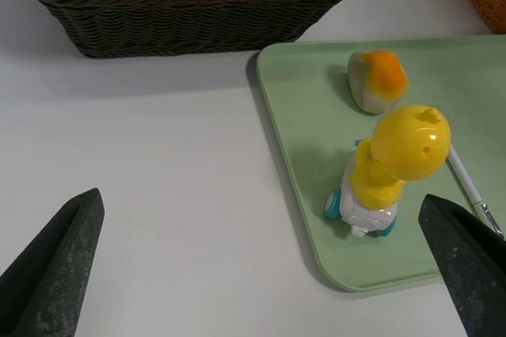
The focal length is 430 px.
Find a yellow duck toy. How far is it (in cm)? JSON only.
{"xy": [400, 157], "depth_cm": 28.9}
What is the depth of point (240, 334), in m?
0.32
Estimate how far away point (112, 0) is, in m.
0.32
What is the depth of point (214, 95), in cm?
41.6
